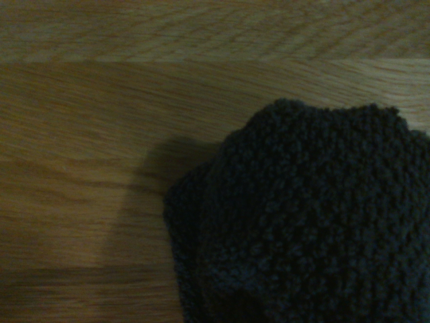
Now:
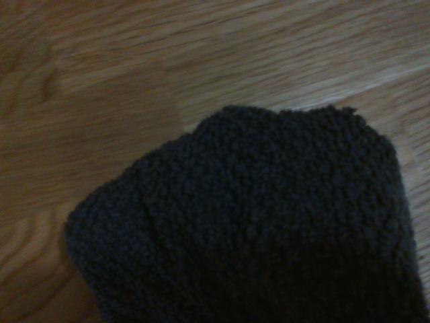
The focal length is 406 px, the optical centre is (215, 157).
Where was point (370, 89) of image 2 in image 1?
out of view
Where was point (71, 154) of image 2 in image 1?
out of view
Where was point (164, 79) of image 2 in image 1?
out of view
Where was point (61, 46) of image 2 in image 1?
out of view
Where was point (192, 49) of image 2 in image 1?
out of view
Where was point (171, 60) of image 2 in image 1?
out of view
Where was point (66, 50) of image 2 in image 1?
out of view
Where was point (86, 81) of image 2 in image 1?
out of view
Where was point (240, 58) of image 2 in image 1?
out of view
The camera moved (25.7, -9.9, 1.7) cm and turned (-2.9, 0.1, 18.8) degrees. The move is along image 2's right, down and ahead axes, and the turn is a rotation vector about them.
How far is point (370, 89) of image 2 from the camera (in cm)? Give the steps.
Same point in image 1: out of view, so can't triangulate
Estimated depth ≈ 19.1 cm
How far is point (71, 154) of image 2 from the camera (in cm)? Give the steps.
Same point in image 1: out of view, so can't triangulate
Estimated depth ≈ 18.8 cm
